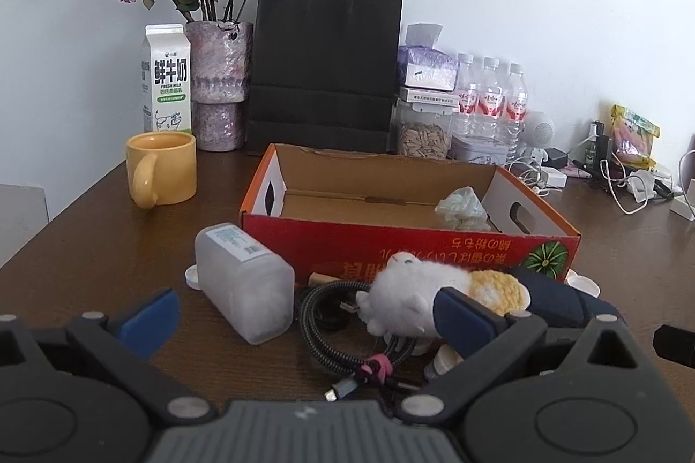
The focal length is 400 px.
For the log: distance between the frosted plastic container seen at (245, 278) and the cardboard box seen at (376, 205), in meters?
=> Somewhere around 0.317 meters.
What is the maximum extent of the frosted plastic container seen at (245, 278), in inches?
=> I'd guess 4.0 inches.
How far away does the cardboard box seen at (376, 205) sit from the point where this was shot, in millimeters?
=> 549 millimeters from the camera.
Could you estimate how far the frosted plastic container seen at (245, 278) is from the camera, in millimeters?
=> Depth: 267 millimeters.
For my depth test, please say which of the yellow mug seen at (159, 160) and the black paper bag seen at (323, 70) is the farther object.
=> The black paper bag.
